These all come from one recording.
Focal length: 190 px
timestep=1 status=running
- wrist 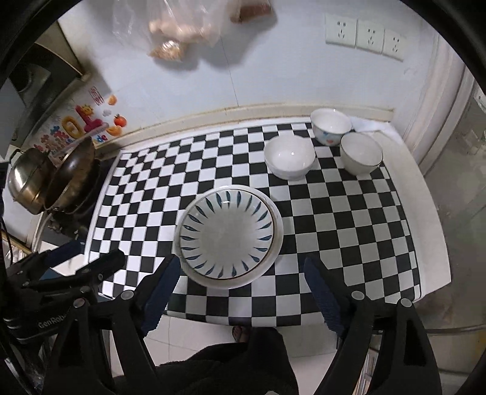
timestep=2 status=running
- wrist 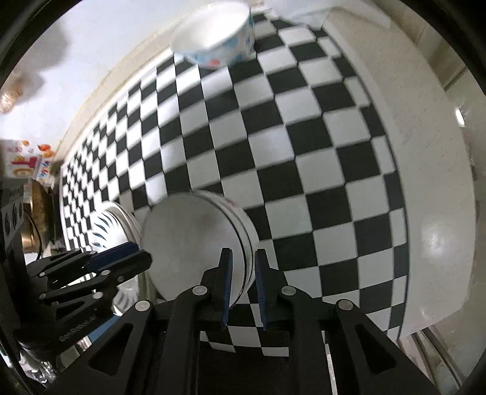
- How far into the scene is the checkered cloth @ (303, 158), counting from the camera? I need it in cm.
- Around 17.6cm
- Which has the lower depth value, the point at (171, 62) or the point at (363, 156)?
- The point at (363, 156)
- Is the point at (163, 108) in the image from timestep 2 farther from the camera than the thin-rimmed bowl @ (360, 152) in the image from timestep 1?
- Nope
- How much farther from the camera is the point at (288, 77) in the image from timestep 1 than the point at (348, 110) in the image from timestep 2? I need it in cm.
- 27.3cm
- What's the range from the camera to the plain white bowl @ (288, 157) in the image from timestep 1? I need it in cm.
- Around 43.2cm
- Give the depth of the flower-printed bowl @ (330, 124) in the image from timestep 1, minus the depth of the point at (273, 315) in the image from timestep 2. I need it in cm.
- 35.6cm
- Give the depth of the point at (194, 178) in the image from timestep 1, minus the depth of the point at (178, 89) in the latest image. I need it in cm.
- 24.2cm
